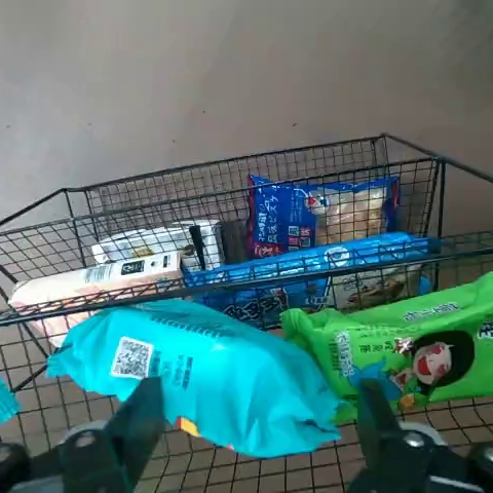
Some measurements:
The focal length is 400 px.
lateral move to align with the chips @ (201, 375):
2.3cm left
